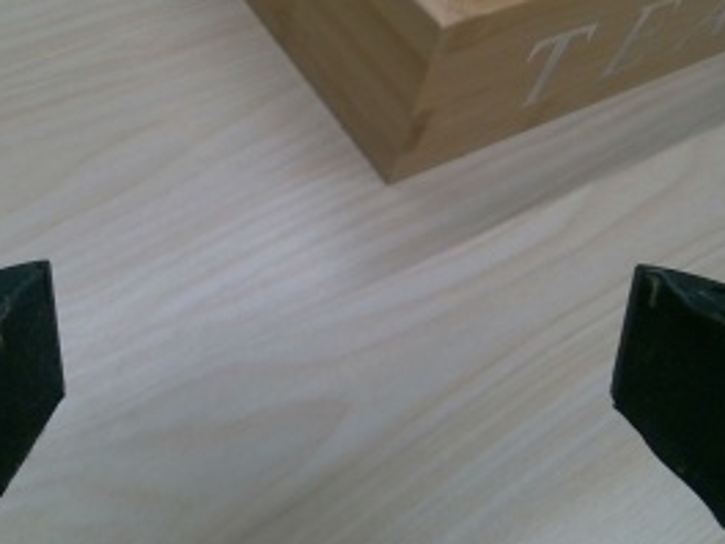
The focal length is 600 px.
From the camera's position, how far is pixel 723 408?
0.080 meters

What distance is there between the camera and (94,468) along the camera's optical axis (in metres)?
0.167

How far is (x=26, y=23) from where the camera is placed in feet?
0.833

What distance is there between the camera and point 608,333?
22.2cm

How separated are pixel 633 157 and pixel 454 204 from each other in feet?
0.289

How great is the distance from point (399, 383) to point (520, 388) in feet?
0.132

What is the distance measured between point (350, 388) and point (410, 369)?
22mm

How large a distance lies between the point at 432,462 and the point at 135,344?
3.96 inches

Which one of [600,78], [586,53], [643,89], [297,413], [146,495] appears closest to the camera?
[146,495]

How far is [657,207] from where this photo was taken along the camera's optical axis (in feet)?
0.846

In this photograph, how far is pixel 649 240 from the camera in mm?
248

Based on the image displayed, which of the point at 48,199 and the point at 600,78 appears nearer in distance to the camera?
the point at 48,199

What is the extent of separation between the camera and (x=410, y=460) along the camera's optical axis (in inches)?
7.33

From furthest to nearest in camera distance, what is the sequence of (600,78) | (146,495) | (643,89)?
1. (643,89)
2. (600,78)
3. (146,495)

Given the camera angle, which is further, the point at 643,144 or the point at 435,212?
the point at 643,144

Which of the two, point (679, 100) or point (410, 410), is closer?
point (410, 410)

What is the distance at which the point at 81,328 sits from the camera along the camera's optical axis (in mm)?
187

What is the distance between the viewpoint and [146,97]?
9.55 inches

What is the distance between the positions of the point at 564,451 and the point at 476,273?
0.217ft

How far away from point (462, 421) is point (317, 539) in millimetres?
58

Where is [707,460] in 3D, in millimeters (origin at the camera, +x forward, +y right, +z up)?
(83, 43, -24)

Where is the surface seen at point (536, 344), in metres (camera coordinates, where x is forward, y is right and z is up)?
(0.215, 0.059, -0.025)

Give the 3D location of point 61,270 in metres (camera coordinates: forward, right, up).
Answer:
(0.196, -0.105, 0.000)
